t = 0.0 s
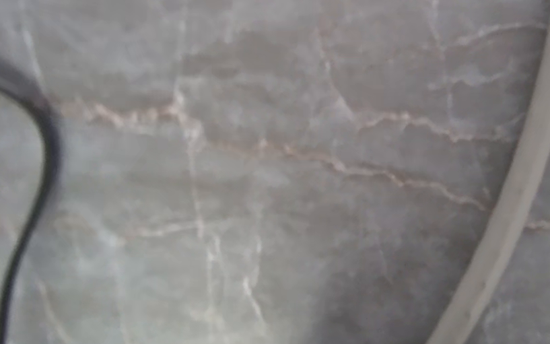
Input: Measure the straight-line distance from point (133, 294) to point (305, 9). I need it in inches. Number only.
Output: 2.6
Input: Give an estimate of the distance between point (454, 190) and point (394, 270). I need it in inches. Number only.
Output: 0.8
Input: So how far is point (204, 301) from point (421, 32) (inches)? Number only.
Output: 2.7
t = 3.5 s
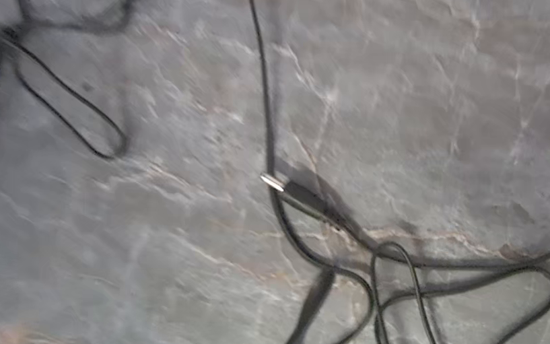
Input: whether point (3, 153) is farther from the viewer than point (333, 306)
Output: Yes
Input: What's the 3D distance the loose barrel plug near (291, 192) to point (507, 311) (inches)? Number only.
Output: 3.5
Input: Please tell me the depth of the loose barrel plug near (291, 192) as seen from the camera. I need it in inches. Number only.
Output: 6.9
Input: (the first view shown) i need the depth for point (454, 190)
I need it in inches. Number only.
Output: 3.4
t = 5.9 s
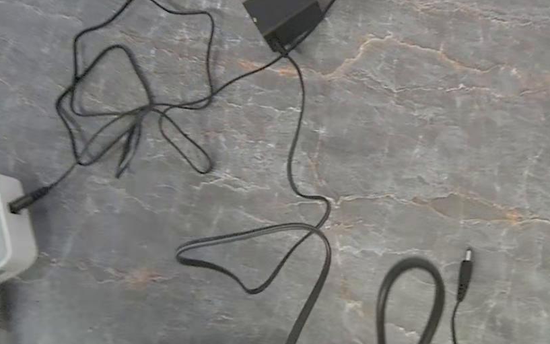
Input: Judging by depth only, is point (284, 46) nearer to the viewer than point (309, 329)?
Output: No
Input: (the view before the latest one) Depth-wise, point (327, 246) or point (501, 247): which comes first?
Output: point (501, 247)
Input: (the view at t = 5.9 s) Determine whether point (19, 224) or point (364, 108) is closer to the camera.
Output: point (364, 108)
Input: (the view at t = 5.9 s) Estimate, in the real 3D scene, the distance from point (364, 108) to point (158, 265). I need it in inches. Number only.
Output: 7.3
